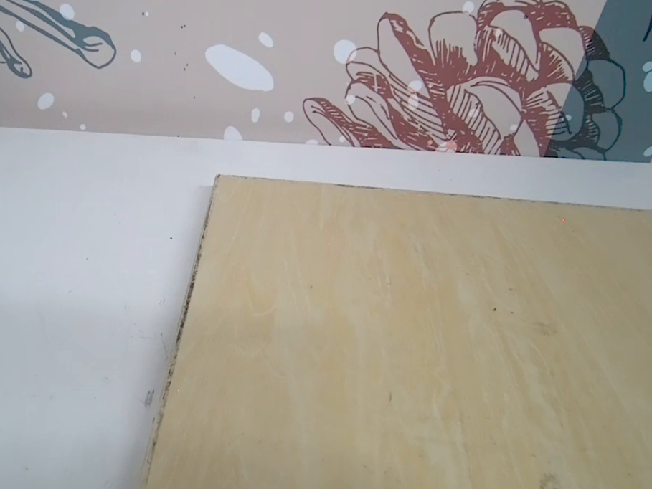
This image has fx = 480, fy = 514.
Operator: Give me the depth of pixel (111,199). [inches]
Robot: Approximately 13.3 in
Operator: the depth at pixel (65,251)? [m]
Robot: Approximately 0.287 m
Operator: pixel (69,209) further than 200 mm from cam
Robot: Yes
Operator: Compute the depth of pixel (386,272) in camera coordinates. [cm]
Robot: Approximately 28.7 cm
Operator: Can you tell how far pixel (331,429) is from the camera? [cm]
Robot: Approximately 20.3 cm
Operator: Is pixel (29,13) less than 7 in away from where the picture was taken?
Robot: No
